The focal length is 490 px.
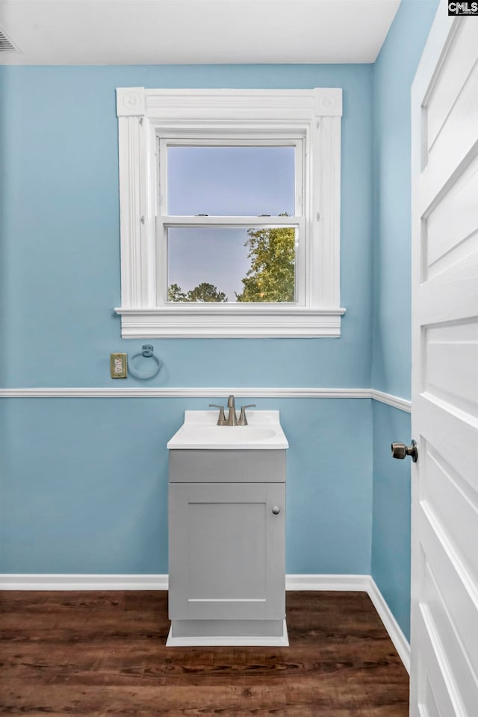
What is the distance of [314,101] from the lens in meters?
2.32

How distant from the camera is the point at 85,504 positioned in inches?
94.7

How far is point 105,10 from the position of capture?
1997 mm

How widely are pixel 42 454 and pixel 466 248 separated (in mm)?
2149

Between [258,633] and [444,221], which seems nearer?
[444,221]

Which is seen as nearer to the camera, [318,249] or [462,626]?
[462,626]

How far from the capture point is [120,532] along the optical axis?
7.88 feet

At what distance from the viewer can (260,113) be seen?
2.33 meters

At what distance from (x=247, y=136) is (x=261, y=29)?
451mm

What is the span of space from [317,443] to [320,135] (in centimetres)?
146

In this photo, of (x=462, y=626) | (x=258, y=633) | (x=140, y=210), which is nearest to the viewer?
(x=462, y=626)

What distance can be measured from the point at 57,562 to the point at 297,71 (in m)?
2.62

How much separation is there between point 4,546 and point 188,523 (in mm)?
1107

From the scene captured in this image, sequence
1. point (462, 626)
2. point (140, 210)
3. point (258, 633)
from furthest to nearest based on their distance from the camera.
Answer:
point (140, 210), point (258, 633), point (462, 626)

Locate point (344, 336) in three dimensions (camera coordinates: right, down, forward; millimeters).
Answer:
(511, -106, 2385)

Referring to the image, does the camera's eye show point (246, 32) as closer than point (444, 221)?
No

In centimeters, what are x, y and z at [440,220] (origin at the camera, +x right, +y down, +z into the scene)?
(43, -29, 105)

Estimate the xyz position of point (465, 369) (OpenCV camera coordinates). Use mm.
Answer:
(402, 19, 876)

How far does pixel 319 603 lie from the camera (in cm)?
226

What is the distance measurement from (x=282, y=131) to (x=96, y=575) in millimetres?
2342

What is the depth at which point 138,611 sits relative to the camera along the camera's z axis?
7.22 feet

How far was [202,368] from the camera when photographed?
2.39 m

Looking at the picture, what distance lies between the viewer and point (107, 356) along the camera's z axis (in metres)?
2.39
